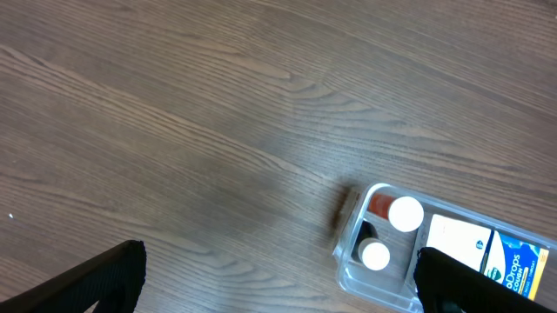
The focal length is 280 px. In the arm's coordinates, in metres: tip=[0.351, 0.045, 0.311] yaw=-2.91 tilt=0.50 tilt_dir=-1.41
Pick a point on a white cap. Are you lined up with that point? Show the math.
White cap: at (405, 209)
Where the gripper would land: (270, 189)
Offset right in the picture: about 0.131 m
Offset up in the picture: about -0.008 m
Picture right, in the arm's axes = (cos(yaw), sin(yaw)) = (cos(-2.91), sin(-2.91)) = (-0.973, -0.230)
Picture up, in the arm's axes = (-sin(yaw), cos(yaw)) = (0.230, -0.973)
Move = offset right * picture right + offset up * picture up = 0.131 * (-0.973, -0.230) + (-0.008) * (0.230, -0.973) = (-0.129, -0.022) m
Target = tip + move = (0.351, 0.045) + (-0.129, -0.022) = (0.222, 0.023) m
Distance to move = sqrt((-0.129)^2 + (-0.022)^2) = 0.131 m
Lined up (within 0.02 m)? 0.131 >= 0.02, so no
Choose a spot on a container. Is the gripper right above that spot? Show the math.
Container: at (385, 286)
Where the gripper would land: (270, 189)
Offset right in the picture: about 0.169 m
Offset up in the picture: about -0.141 m
Picture right, in the arm's axes = (cos(yaw), sin(yaw)) = (cos(-2.91), sin(-2.91)) = (-0.973, -0.230)
Picture up, in the arm's axes = (-sin(yaw), cos(yaw)) = (0.230, -0.973)
Move = offset right * picture right + offset up * picture up = 0.169 * (-0.973, -0.230) + (-0.141) * (0.230, -0.973) = (-0.197, 0.098) m
Target = tip + move = (0.351, 0.045) + (-0.197, 0.098) = (0.154, 0.143) m
Distance to move = sqrt((-0.197)^2 + 0.098^2) = 0.220 m
Lined up (within 0.02 m)? 0.220 >= 0.02, so no
